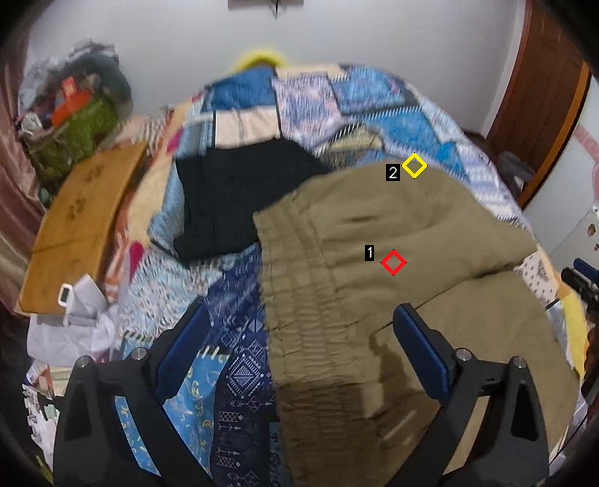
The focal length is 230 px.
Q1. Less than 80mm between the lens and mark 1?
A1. Nope.

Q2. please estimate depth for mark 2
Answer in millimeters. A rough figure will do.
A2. About 280mm.

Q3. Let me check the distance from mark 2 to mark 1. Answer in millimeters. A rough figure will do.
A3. About 194mm.

